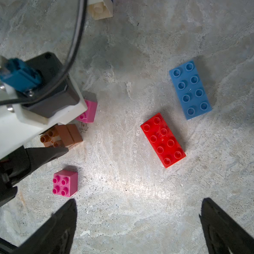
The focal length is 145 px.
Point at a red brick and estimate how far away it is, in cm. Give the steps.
Location: (162, 139)
Endpoints: (152, 147), (173, 134)
Span in the image = sqrt((173 - 152)^2 + (147 - 134)^2) = 25 px
Physical span: about 3.1 cm
Depth = focal length * physical span / span in the image = 145 * 3.1 / 25 = 18.0 cm
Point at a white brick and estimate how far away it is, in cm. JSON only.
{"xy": [100, 7], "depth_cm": 19.7}
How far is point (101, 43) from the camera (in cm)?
21.8
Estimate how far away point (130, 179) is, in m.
0.221
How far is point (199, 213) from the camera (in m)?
0.203
